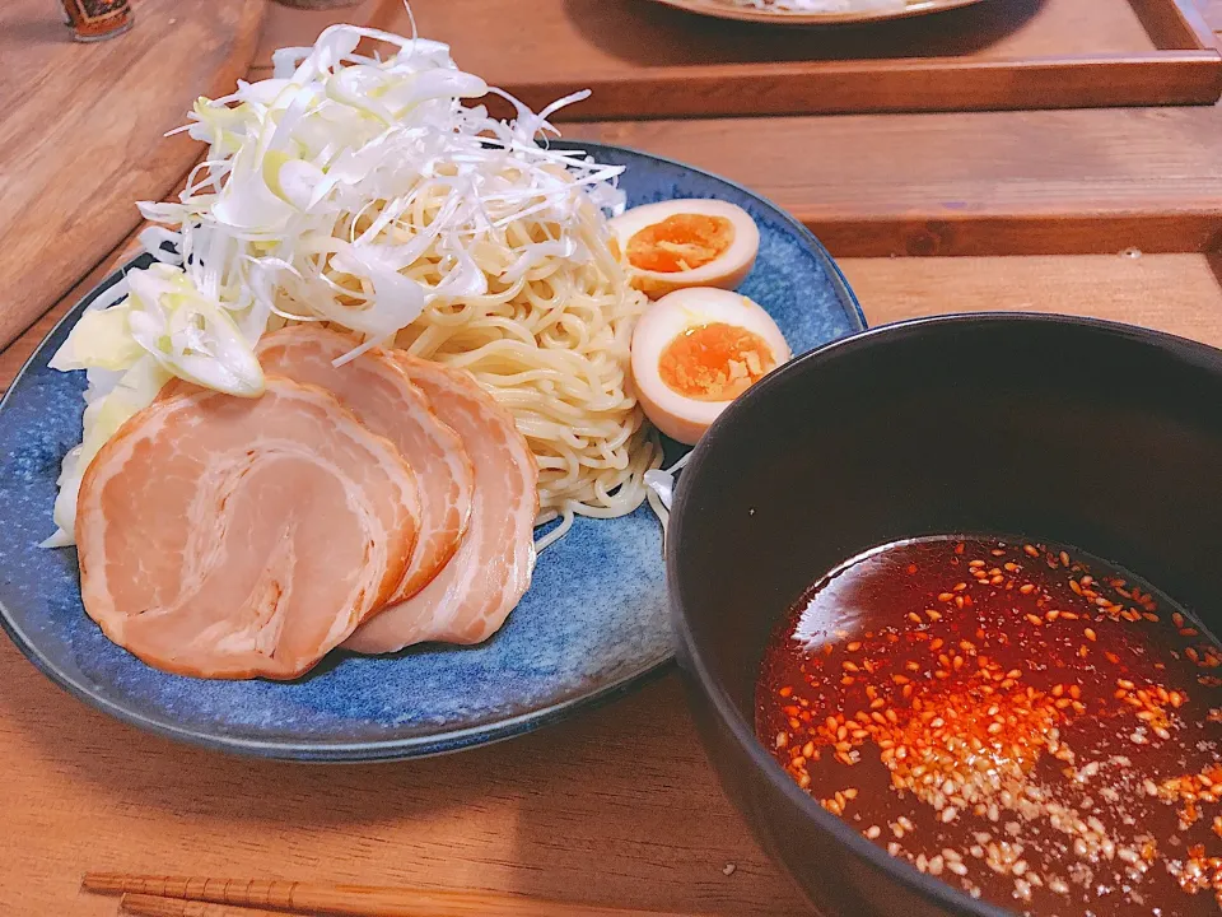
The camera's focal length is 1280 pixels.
For a two-finger grasp, how wide is the halved soft-boiled egg at (700, 357) in centimeters? Digits only. 4.5
The sliced chashu pork at (242, 531) or the halved soft-boiled egg at (700, 357): which one is farther away from the camera? halved soft-boiled egg
Do you know how wide the sliced chashu pork at (242, 531) is in centimeters? Digits only. 8.7
